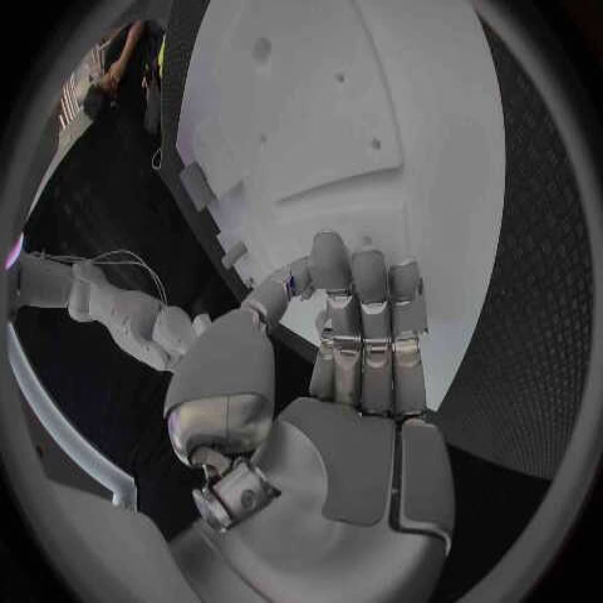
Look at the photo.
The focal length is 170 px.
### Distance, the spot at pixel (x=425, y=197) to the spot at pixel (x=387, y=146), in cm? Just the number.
3.0

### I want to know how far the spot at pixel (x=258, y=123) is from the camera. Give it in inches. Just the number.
4.0

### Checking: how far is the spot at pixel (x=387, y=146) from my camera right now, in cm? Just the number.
6.4

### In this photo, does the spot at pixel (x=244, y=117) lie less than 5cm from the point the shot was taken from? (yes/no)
No.

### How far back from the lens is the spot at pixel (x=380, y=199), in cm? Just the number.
9.0

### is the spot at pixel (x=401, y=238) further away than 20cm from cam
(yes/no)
No.

